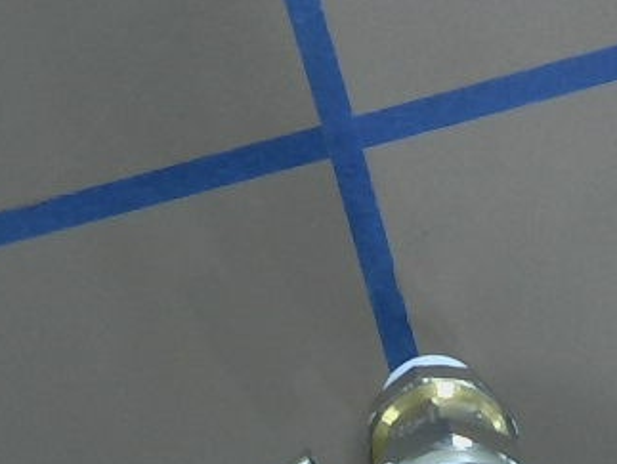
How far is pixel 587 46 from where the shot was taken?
0.818 feet

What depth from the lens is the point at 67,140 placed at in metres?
0.266

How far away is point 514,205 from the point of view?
25.9cm

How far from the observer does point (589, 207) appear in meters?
0.257

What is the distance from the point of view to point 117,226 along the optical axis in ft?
0.883

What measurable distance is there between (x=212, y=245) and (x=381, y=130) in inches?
2.39

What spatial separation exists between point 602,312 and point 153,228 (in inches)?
5.38

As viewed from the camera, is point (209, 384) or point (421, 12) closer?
point (421, 12)

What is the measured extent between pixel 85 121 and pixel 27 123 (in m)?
0.017

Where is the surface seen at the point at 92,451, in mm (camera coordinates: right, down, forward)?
(-66, 67, 282)

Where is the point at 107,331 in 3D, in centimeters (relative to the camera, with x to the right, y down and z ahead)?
(-6.0, 3.0, 27.5)

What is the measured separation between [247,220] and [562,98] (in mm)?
100

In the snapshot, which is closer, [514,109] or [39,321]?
[514,109]

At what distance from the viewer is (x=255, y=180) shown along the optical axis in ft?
0.865

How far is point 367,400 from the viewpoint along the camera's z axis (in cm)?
27.2

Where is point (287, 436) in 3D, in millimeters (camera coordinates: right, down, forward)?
(-6, 62, 277)

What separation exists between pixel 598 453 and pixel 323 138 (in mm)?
127

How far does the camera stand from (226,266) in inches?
10.57

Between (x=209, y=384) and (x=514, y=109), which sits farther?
(x=209, y=384)

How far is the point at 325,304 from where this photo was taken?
268 millimetres

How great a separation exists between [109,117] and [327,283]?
81mm
